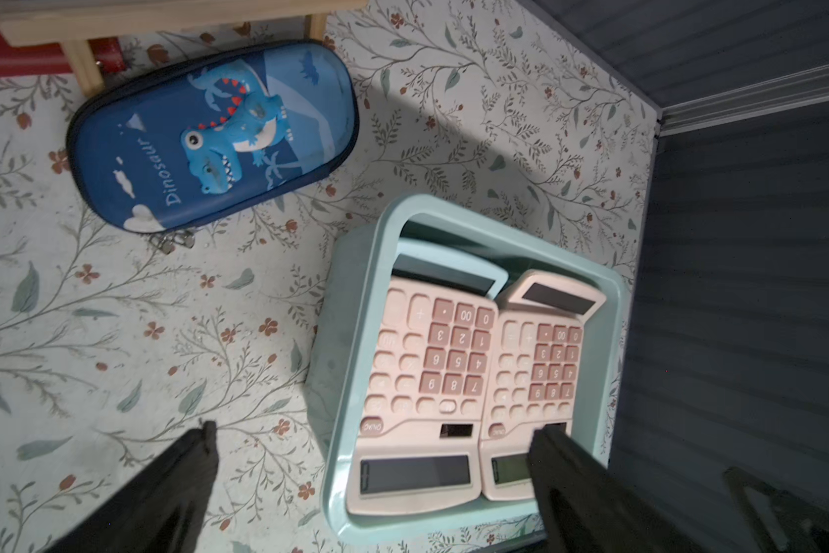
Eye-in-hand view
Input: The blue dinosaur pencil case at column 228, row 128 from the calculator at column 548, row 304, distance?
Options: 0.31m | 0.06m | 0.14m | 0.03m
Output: 0.31m
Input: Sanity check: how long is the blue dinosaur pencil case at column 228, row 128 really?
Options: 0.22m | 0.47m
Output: 0.22m
